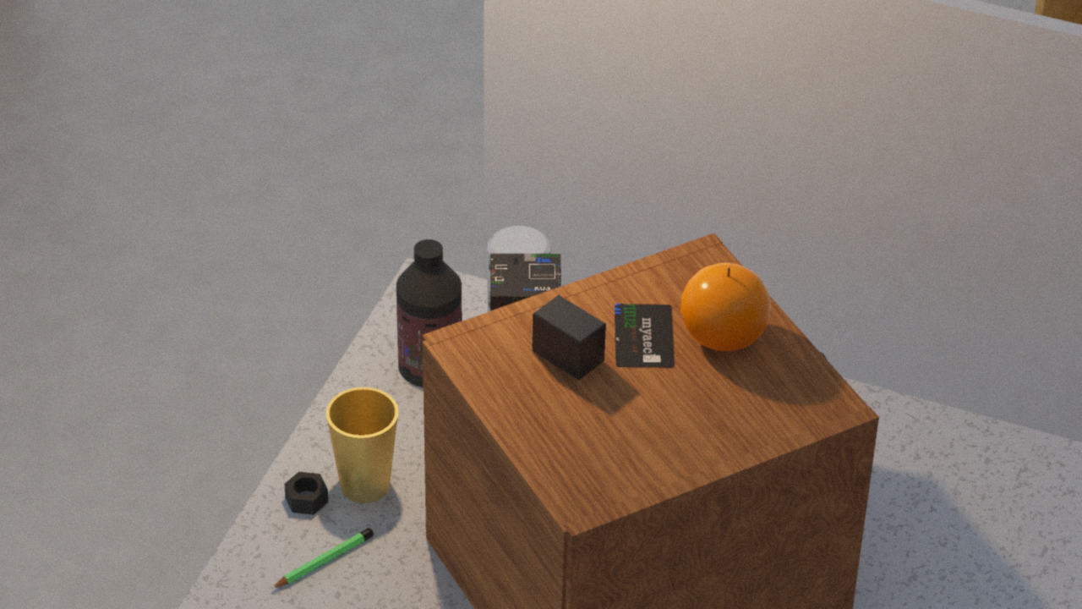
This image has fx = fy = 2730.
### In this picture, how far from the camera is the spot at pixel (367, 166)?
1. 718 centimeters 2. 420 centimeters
2.

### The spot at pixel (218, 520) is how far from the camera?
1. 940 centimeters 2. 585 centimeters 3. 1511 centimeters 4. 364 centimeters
4.

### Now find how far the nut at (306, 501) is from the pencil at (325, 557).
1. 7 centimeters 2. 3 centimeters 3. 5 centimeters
1.

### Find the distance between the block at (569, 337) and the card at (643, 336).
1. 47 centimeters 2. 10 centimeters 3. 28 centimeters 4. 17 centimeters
2.

